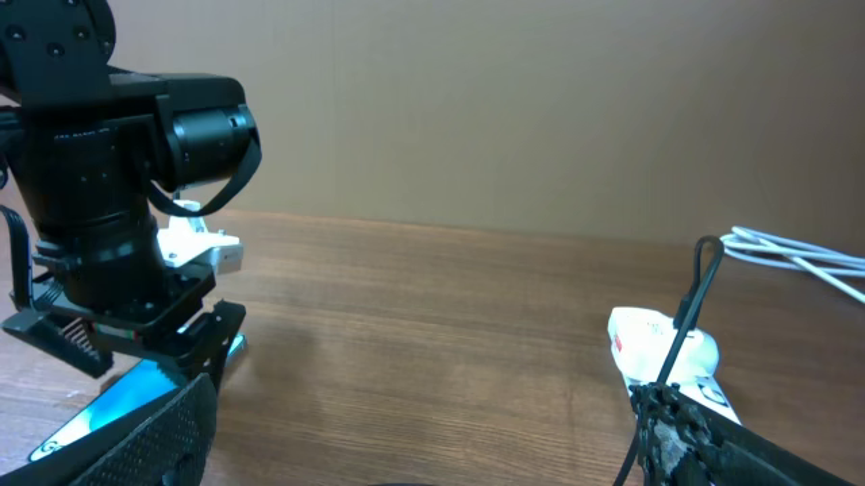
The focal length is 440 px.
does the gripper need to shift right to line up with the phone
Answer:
Nope.
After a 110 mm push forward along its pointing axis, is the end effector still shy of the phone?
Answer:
Yep.
